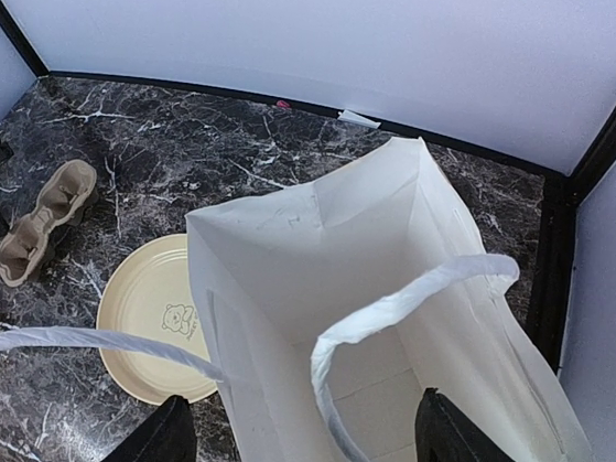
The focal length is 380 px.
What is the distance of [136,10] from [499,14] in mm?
540

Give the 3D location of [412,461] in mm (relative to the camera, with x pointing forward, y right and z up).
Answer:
(310, 101, -223)

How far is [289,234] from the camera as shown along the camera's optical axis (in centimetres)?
17.7

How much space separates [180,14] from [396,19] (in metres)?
0.328

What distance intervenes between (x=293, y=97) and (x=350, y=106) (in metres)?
0.095

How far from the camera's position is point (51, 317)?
43.0 centimetres

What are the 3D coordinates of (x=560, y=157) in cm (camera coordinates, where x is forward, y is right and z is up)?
(43.9, 35.2, 10.1)

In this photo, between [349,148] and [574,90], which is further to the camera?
[349,148]

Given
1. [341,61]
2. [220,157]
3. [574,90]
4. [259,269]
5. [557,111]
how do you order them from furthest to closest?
[220,157] → [341,61] → [557,111] → [574,90] → [259,269]

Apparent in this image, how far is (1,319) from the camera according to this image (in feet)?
1.431

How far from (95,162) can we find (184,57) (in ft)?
0.761

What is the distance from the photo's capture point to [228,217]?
0.505ft

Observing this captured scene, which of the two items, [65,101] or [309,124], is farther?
[65,101]

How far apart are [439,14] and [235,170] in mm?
326

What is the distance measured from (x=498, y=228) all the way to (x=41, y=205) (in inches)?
25.10

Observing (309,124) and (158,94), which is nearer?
(309,124)

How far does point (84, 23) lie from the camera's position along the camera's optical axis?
0.572 m

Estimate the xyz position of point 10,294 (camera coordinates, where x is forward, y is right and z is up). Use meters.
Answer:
(0.453, -0.459, -0.101)

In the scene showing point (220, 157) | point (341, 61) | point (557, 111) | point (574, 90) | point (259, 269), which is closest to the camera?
point (259, 269)

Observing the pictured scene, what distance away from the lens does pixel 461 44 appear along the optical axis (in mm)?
374

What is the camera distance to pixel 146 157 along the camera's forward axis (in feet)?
1.762

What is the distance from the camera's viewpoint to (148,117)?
0.581 m

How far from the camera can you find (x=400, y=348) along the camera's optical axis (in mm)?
359
